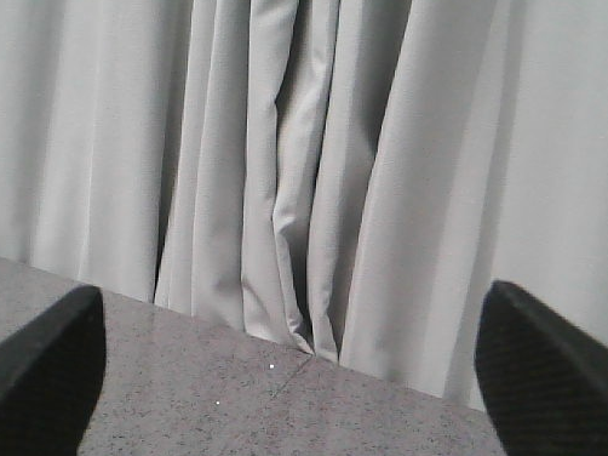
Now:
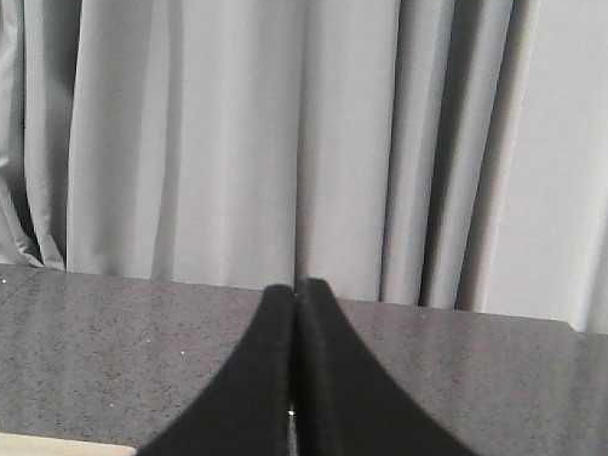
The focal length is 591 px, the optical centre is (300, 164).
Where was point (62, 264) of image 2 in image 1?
[335, 355]
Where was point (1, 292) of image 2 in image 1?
[270, 383]
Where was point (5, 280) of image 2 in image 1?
[273, 365]
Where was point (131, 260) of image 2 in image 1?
[420, 366]
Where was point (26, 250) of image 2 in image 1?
[296, 329]
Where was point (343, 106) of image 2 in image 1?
out of view
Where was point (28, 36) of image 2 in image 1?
[337, 75]
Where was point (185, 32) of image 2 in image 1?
[525, 75]
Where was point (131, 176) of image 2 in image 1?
[431, 256]
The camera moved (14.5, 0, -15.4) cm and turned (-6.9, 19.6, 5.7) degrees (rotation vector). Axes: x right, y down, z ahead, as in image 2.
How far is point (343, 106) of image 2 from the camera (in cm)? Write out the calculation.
In image 1: out of view, so can't triangulate
Depth ≈ 72.9 cm
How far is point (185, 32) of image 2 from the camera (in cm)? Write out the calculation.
In image 1: (525, 75)
Lens distortion: small
With the camera's turn undone = (525, 75) rotated by (6.9, -19.6, -5.7) degrees = (303, -3)
Shift in x = 303 - 185 = 118 px
Pixels from centre = 303 - 300 = 3 px
Depth = (focal length × move right - pixels from centre × move ahead) / shift = (591 × 14.5 - 3 × (-15.4)) / 118 = (8569.5 - (-46.2)) / 118 = 8615.7 / 118 = 73.0 cm
